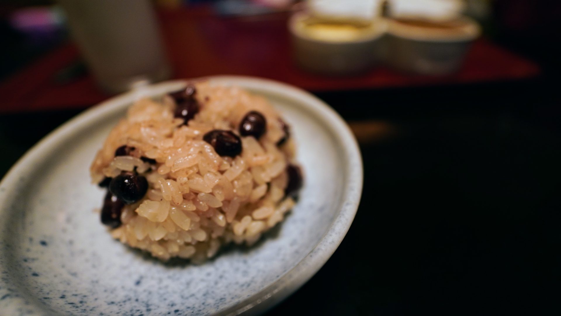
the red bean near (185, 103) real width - 0.8cm
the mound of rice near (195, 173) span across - 6.1cm
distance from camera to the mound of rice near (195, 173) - 10.8cm
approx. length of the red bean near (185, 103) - 1.3cm
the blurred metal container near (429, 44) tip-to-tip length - 5.1cm
